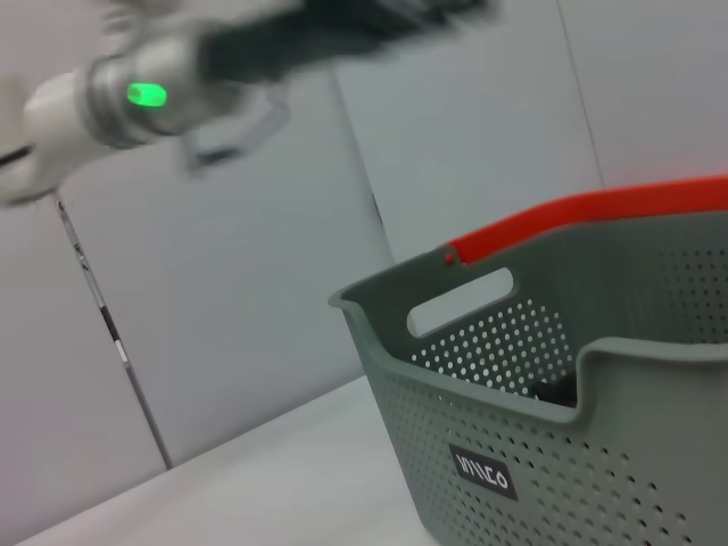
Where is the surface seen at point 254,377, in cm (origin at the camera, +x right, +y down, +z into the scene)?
(-15.2, 13.3, 89.8)

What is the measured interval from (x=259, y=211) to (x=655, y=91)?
1.667ft

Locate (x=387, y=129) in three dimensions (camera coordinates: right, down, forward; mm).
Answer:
(20, -181, 853)

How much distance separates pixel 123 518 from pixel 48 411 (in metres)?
0.160

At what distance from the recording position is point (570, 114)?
60.8 centimetres

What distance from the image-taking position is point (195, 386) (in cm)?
86.8

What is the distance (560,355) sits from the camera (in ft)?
2.009

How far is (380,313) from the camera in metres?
0.545

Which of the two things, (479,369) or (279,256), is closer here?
(479,369)

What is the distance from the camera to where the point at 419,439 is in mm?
453

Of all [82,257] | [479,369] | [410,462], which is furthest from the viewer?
[82,257]

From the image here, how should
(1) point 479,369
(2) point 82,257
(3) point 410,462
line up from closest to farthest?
(3) point 410,462
(1) point 479,369
(2) point 82,257

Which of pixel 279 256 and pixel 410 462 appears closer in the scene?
pixel 410 462

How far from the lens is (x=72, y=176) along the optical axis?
794 millimetres

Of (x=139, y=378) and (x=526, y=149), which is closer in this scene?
(x=526, y=149)

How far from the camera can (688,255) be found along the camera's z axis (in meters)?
0.518

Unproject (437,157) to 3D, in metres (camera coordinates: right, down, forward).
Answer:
(0.076, -0.135, 0.790)

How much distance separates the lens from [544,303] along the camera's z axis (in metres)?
0.607

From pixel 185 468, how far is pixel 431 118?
0.500 metres

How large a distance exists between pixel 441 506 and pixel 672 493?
221mm

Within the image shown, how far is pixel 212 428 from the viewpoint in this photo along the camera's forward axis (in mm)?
880

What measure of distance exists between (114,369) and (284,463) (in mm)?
248

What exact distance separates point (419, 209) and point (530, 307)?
0.948 feet
